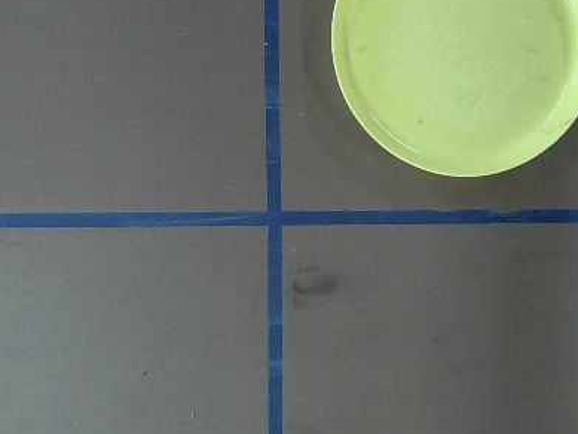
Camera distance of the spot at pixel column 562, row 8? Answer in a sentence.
The estimated depth of the spot at pixel column 562, row 8 from the camera is 19 inches.
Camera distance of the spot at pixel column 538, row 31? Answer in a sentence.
The estimated depth of the spot at pixel column 538, row 31 from the camera is 19 inches.
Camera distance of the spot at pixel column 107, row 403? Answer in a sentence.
The estimated depth of the spot at pixel column 107, row 403 from the camera is 19 inches.
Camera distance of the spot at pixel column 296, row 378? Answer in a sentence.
The estimated depth of the spot at pixel column 296, row 378 from the camera is 19 inches.
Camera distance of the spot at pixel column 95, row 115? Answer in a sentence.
The estimated depth of the spot at pixel column 95, row 115 from the camera is 19 inches.
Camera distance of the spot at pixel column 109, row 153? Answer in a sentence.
The estimated depth of the spot at pixel column 109, row 153 from the camera is 19 inches.
